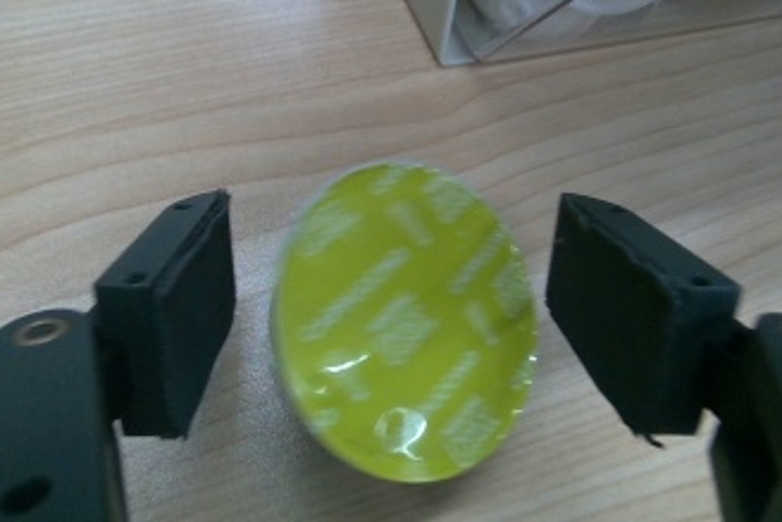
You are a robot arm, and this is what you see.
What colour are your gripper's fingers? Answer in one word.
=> Black
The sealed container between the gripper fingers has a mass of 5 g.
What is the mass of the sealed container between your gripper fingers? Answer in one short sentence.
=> The sealed container has a mass of 5 g.
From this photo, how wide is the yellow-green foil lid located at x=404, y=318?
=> Roughly 4cm
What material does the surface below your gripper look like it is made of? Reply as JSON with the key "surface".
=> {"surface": "wood"}
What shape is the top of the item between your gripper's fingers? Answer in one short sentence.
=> The top of the item is round.
